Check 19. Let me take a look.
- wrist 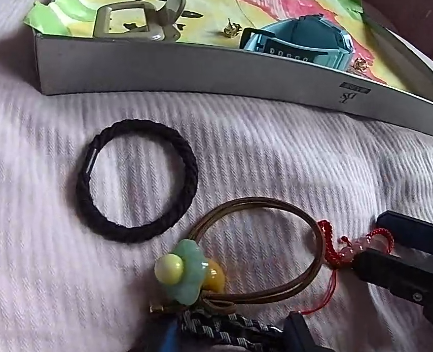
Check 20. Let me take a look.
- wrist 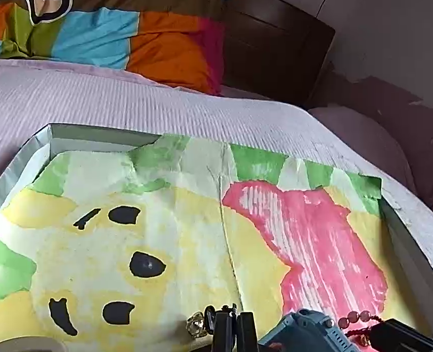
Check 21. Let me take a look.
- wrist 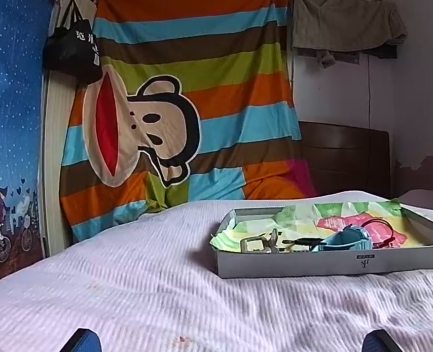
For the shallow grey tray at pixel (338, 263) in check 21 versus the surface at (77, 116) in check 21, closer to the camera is the shallow grey tray at pixel (338, 263) in check 21.
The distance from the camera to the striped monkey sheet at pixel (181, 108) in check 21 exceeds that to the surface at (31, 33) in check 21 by 712 mm.
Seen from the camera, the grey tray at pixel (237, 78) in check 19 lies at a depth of 165 mm.
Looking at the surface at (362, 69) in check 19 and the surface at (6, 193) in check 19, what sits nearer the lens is the surface at (6, 193) in check 19.
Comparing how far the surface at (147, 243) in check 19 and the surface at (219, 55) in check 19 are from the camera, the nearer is the surface at (147, 243) in check 19.
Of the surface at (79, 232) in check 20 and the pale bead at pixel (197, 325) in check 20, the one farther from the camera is the surface at (79, 232) in check 20.
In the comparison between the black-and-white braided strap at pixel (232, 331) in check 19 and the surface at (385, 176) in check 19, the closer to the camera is the black-and-white braided strap at pixel (232, 331) in check 19.
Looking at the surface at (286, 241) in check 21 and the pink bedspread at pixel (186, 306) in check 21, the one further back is the surface at (286, 241) in check 21.
